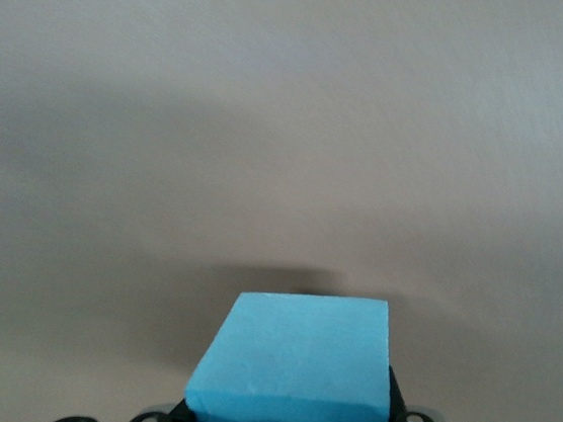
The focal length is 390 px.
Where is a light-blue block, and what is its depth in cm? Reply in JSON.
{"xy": [287, 394], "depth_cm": 11.6}
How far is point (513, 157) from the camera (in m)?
0.18
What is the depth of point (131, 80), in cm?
17.3
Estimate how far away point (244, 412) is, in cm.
11.7
